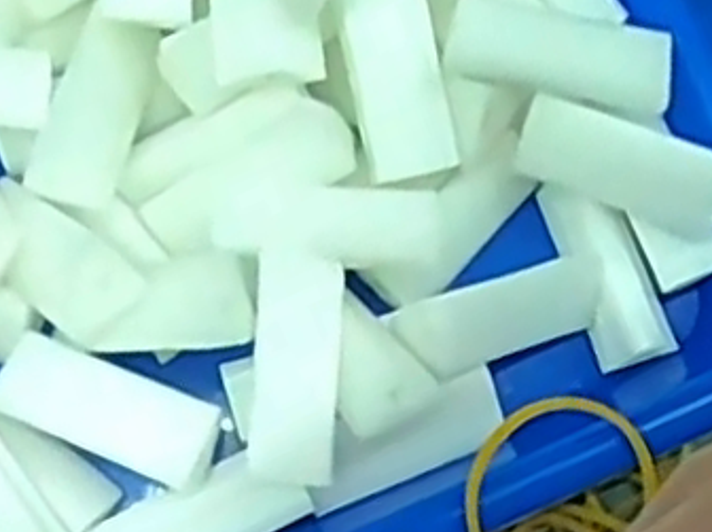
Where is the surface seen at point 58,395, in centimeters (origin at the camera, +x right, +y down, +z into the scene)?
(-6.2, 2.7, 25.3)

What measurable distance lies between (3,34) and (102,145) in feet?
0.11

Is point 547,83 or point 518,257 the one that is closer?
point 547,83

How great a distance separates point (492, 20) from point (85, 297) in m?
0.10

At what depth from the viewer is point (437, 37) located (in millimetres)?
260

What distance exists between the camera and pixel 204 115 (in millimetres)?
267

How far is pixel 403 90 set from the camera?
0.26 m

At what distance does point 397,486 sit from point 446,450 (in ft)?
0.04

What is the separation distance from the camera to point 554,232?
28.7cm

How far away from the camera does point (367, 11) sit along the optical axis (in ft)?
0.83

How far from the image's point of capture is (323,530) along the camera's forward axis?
0.27 meters

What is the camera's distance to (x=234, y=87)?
263 millimetres

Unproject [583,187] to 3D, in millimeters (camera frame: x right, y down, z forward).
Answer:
(50, -17, 271)

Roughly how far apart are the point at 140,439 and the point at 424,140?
8.5 centimetres

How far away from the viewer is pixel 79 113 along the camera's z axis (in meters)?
0.26

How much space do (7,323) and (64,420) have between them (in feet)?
0.09

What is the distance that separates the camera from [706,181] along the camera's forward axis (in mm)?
260

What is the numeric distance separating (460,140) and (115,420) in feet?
0.30

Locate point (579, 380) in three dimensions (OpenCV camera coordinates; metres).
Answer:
(0.051, 0.026, 0.279)

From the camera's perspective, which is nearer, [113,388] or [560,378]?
[113,388]
